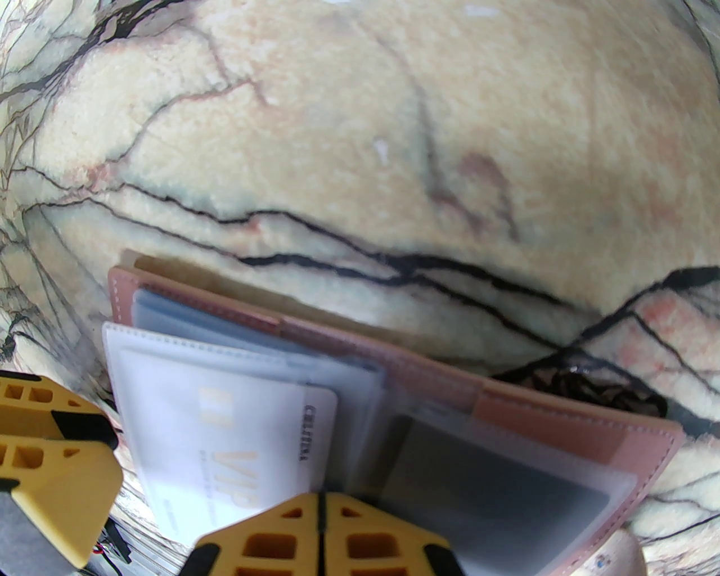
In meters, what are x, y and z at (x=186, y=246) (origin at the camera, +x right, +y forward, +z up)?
(-0.035, 0.091, 0.011)

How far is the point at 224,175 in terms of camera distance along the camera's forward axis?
0.264ft

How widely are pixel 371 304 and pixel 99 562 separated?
0.54 metres

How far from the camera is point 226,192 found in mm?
82

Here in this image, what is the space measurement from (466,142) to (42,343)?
199mm

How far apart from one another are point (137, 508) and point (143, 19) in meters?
0.23

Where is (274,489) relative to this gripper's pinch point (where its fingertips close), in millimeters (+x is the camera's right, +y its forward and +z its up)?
(-16, -1, -3)

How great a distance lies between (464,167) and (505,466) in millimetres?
60

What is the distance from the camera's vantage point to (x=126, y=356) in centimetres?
8.4

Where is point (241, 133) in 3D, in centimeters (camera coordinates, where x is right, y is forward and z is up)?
(-1.9, 7.6, 3.4)

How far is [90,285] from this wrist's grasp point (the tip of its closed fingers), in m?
0.10

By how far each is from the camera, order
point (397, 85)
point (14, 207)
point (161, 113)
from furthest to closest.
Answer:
point (14, 207) → point (161, 113) → point (397, 85)

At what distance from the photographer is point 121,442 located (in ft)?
0.46

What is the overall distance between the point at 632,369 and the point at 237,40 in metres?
0.11

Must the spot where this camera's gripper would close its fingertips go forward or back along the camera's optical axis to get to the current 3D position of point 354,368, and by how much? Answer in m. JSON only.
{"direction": "back", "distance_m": 0.017}

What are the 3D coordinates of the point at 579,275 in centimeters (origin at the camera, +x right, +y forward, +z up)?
(4.7, 5.8, 0.3)

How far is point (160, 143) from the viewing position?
0.09 m

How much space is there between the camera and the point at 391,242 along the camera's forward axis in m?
0.07

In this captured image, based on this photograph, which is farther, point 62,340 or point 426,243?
point 62,340

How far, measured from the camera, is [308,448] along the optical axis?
0.08 meters

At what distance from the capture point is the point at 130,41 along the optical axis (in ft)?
0.26

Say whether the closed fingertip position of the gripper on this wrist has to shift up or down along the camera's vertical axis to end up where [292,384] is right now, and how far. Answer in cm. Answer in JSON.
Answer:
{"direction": "up", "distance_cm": 3.0}

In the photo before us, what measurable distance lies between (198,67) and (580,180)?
86mm

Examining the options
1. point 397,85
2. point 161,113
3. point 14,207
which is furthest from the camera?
point 14,207

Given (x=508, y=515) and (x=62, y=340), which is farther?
(x=62, y=340)

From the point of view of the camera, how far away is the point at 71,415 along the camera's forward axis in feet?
0.33

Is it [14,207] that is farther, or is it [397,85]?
[14,207]
